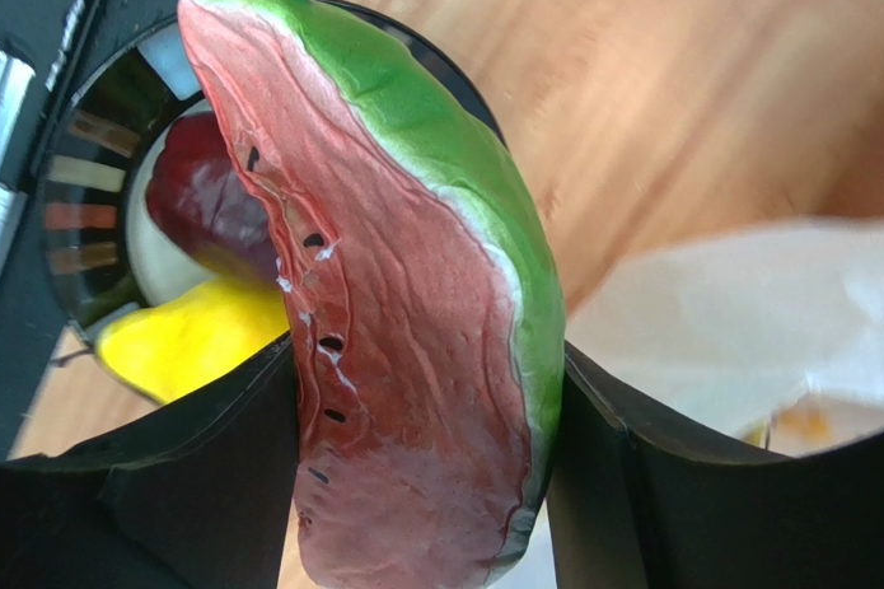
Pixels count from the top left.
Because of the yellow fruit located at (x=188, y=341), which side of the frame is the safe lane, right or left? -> Right.
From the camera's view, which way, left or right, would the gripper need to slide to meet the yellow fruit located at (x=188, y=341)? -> Left.
